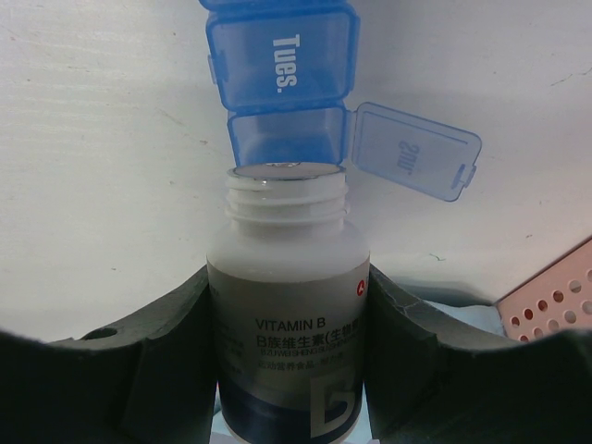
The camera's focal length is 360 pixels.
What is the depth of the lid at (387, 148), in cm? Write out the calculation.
True size ~ 7.4 cm
Endpoints: (228, 121), (474, 163)
Size in the image = sqrt((474 - 228)**2 + (163 - 121)**2) = 250 px
Distance = focal length * true size / size in the image = 360 * 7.4 / 250 = 10.7 cm
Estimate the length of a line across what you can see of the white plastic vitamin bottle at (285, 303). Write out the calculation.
True size ~ 4.5 cm
Endpoints: (213, 303), (364, 303)
Size in the image = 364 - 213 = 151 px
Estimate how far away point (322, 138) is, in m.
0.12
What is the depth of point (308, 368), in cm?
10.0
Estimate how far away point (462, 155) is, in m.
0.10
